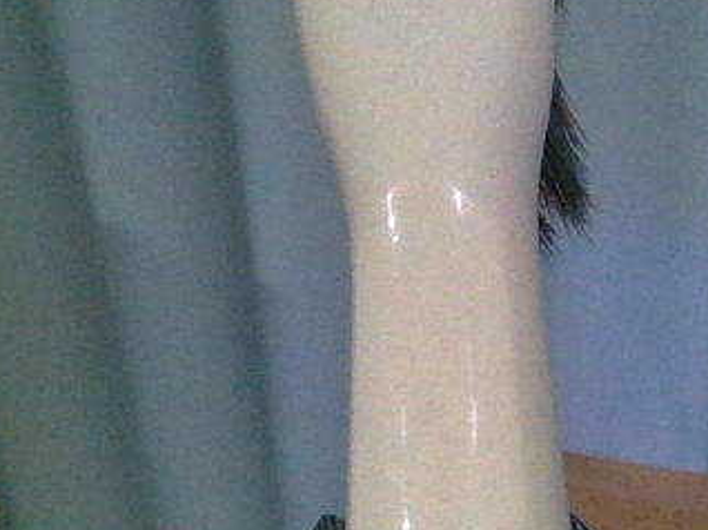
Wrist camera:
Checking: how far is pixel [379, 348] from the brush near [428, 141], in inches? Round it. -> approximately 1 inch
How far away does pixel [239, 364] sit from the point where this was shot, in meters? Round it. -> approximately 0.68 meters
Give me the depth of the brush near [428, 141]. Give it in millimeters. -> approximately 104 millimeters
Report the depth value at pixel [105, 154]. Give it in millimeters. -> approximately 624 millimeters
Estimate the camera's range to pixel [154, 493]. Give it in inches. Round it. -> approximately 29 inches
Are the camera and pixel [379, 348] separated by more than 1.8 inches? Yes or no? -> yes
